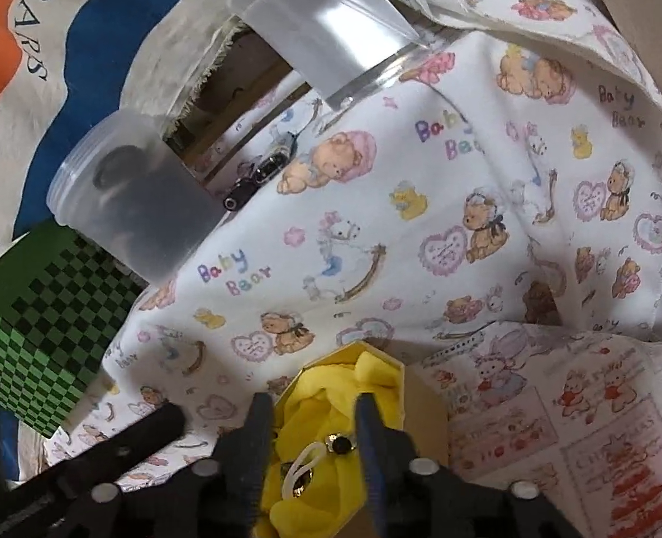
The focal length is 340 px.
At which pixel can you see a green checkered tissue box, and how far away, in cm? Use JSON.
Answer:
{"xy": [42, 329], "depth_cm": 19.2}

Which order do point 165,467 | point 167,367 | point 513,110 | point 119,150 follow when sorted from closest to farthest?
point 513,110 < point 119,150 < point 167,367 < point 165,467

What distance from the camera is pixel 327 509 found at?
14.2 centimetres

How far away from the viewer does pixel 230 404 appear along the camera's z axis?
0.230 meters

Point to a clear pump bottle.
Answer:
[327,32]

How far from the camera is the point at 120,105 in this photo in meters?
0.207

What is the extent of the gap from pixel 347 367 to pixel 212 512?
0.465ft

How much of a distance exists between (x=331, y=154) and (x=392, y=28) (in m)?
0.087

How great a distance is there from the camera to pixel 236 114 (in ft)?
0.831

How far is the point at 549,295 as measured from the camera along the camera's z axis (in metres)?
0.187

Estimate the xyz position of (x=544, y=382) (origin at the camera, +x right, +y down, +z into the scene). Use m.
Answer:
(0.111, 0.054, 0.143)

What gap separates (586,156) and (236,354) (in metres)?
0.244

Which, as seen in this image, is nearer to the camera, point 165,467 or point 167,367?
point 167,367

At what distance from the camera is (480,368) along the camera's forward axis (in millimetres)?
178

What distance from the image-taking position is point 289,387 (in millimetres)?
214

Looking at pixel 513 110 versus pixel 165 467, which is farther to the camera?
pixel 165 467

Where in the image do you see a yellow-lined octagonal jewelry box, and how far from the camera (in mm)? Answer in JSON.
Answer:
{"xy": [428, 418], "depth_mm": 143}

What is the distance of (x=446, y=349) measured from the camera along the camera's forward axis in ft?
0.668

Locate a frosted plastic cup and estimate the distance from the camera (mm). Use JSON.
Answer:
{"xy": [132, 200], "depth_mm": 178}

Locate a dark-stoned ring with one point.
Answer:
(341, 443)

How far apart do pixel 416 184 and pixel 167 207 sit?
5.61 inches

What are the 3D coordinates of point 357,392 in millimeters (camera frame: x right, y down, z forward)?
(15, 68, 180)
